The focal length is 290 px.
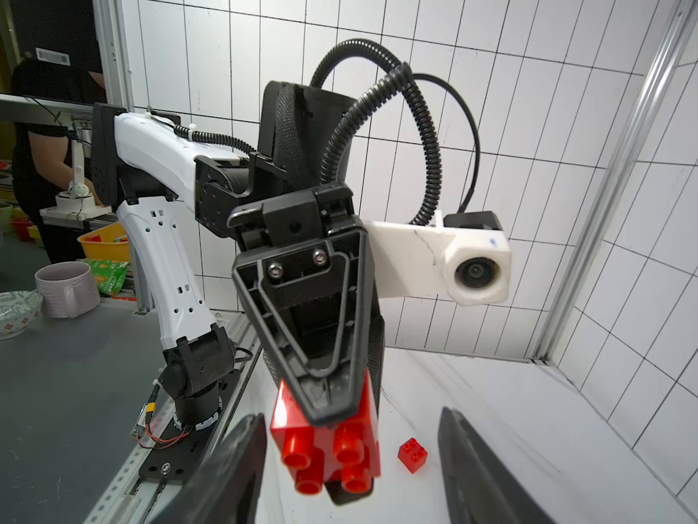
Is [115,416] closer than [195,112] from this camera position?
Yes

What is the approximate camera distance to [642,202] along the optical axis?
0.59 metres

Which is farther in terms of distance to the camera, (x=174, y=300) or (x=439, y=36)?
(x=439, y=36)

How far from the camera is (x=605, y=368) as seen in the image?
0.62m

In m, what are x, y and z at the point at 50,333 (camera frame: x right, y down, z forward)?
(-0.618, 0.138, 0.609)

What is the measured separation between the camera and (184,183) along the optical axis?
28.5 centimetres

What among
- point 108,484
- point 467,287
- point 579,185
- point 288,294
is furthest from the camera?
point 579,185

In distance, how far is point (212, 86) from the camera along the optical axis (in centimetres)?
56.7

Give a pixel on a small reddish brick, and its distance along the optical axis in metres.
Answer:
(412,455), 0.457 metres

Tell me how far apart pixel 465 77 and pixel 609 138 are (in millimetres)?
341

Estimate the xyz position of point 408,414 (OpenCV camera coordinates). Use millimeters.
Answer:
(113, 269, 555)

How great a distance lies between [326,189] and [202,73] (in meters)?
0.58

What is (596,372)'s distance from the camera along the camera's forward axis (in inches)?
25.13

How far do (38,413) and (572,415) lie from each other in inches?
38.07

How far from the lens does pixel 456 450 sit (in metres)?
0.08

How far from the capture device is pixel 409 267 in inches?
6.65

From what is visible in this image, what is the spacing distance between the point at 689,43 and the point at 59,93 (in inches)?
51.44

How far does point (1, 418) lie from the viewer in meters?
0.44
